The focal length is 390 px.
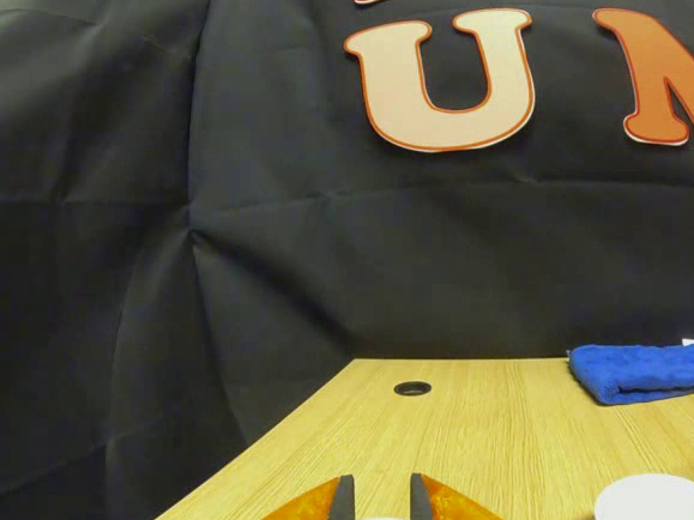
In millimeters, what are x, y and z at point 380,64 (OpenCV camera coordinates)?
(49, -391, 587)

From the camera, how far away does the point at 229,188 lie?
67.0 centimetres

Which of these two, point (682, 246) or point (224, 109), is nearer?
point (682, 246)

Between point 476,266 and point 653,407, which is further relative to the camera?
point 476,266

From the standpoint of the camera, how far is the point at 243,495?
278mm

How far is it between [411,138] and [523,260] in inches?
11.21

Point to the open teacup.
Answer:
(652,514)

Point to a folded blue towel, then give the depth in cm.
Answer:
(674, 369), 34.7 cm

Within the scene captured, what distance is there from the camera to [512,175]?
1.789ft

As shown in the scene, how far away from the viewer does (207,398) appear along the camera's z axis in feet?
2.11

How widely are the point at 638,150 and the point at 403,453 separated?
1.961 feet

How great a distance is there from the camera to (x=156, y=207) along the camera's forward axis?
0.59 meters

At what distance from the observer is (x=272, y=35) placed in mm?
624

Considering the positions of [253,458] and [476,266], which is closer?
[253,458]

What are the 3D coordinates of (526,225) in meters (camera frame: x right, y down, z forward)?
(0.276, -0.069, 0.551)

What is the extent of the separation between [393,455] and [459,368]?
282 millimetres

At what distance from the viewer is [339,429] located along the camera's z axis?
42.8cm

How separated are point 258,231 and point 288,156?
16.0 centimetres

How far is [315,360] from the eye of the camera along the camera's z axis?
0.69 metres
